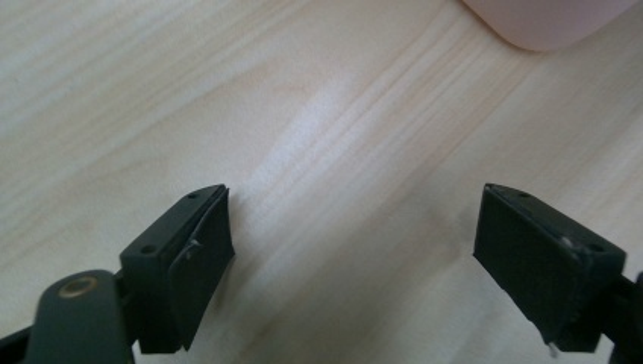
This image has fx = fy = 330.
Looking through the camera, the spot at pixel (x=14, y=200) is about 0.101 meters away.
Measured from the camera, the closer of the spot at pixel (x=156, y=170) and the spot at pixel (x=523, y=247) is the spot at pixel (x=523, y=247).
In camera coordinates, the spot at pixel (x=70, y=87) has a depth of 0.108 meters.
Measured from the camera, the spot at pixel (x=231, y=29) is 0.118 meters away.
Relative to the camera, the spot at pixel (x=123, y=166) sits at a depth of 0.106 meters.
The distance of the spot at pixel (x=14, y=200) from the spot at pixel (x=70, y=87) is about 0.040 meters.
